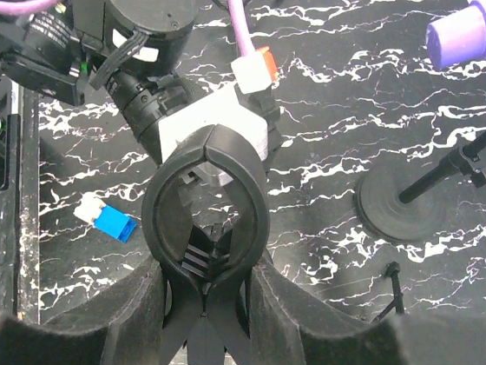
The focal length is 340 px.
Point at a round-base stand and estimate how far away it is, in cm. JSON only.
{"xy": [399, 222], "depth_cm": 43.1}
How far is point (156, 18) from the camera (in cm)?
19.1
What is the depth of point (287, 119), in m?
0.502
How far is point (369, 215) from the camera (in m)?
0.438
